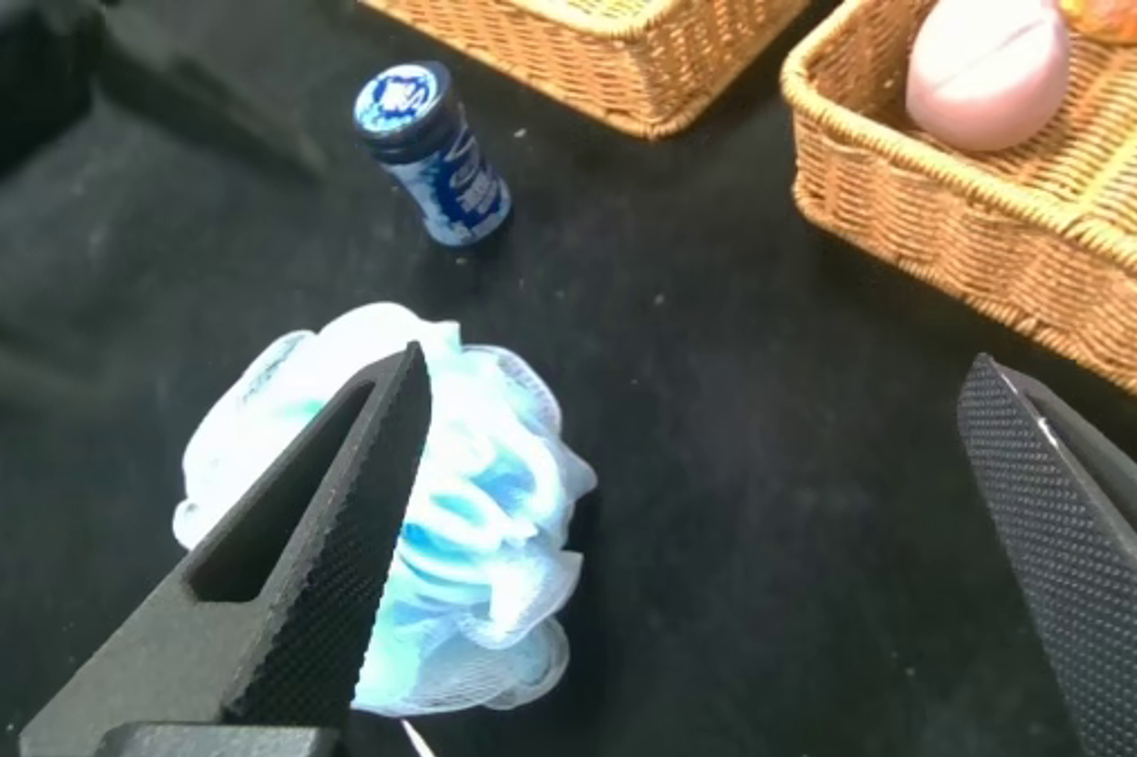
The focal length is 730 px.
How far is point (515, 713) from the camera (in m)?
0.272
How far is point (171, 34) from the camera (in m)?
0.593
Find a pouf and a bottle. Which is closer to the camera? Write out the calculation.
Pouf: at (455, 529), depth ≈ 21.7 cm
Bottle: at (432, 156), depth ≈ 34.1 cm
Compare the depths: 21.7 < 34.1
Answer: pouf
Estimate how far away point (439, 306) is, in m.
0.377
